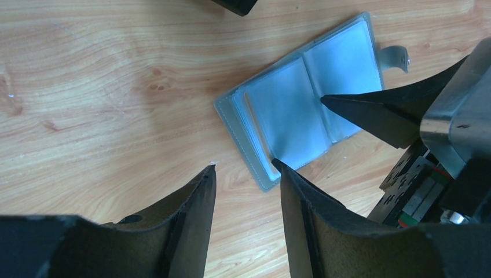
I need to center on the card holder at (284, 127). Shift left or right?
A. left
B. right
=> B.
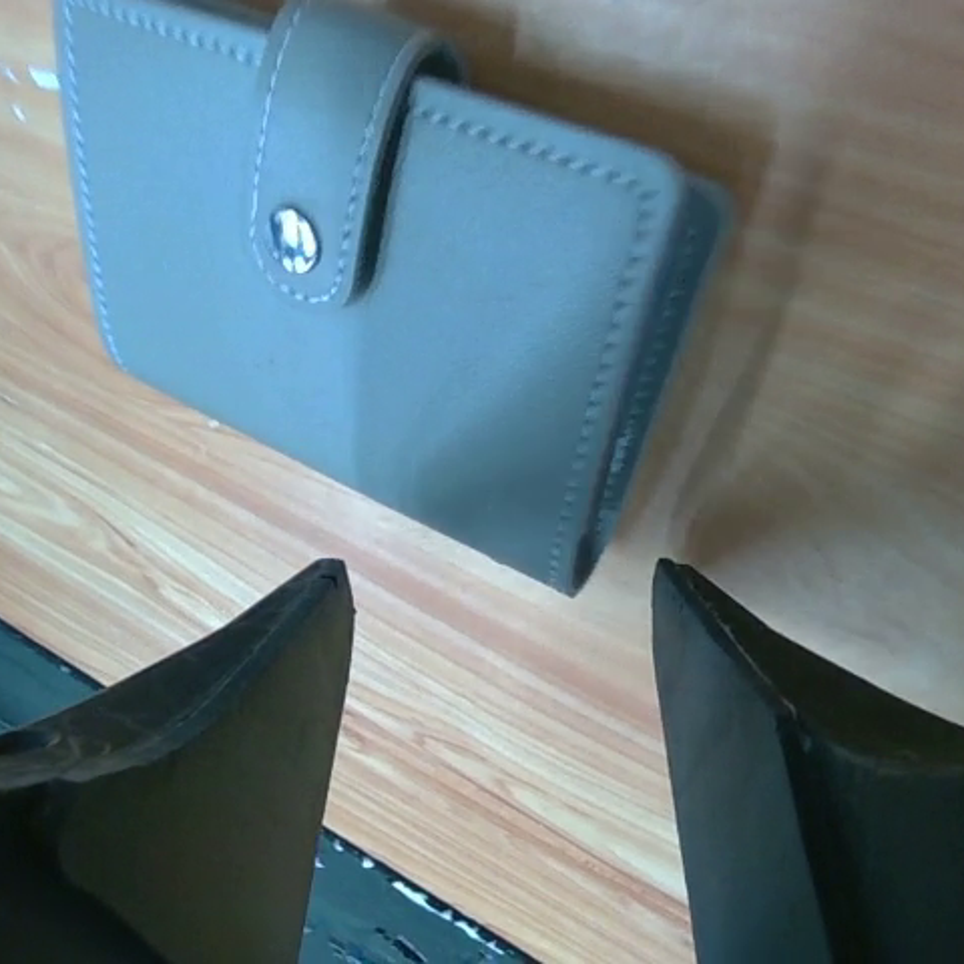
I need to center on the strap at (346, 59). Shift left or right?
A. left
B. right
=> A.
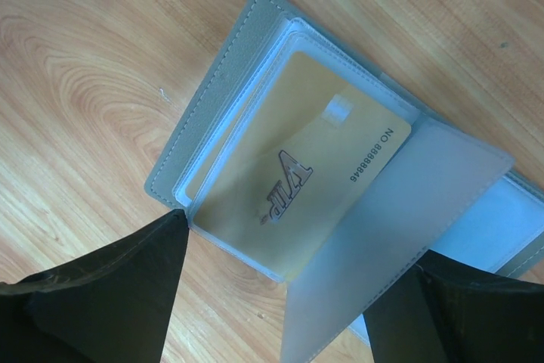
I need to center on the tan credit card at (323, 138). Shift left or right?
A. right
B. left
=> A.
